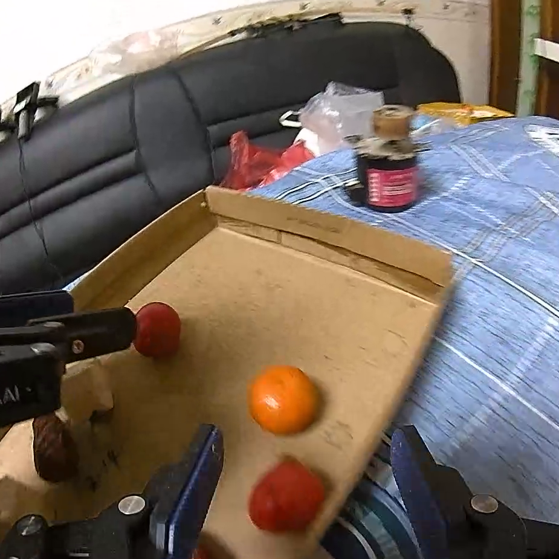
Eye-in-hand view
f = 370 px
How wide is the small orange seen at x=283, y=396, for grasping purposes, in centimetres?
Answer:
3.3 cm
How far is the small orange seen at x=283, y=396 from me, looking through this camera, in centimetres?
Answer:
16.6 cm
